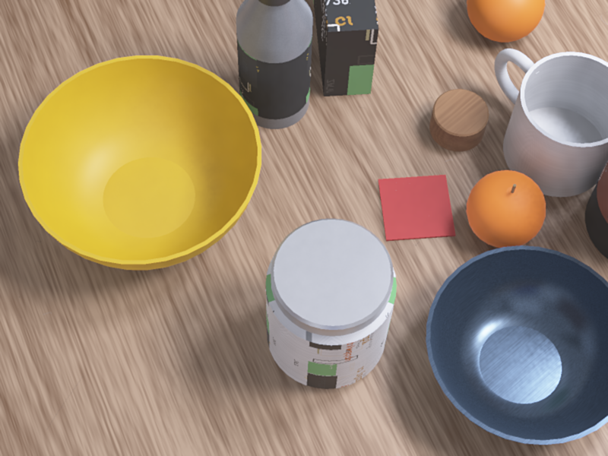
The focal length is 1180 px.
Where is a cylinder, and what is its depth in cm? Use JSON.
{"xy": [458, 120], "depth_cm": 94.5}
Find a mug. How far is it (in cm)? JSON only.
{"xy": [562, 112], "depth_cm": 97.6}
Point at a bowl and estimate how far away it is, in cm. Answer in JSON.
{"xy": [524, 344], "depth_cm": 88.2}
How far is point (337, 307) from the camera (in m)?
0.774
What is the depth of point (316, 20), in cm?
100.6
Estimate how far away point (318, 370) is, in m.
0.828
